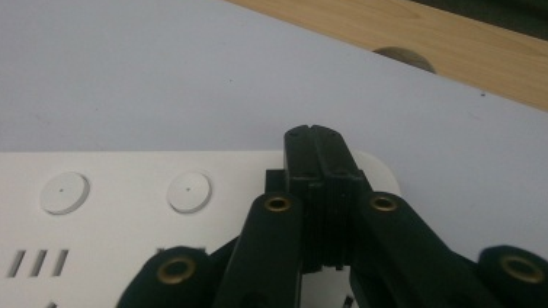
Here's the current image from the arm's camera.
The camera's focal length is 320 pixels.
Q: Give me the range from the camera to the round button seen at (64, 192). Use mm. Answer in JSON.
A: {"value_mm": 106}
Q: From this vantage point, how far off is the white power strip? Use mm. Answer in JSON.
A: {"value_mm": 103}
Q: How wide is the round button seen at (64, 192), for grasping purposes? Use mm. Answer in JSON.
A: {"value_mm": 15}
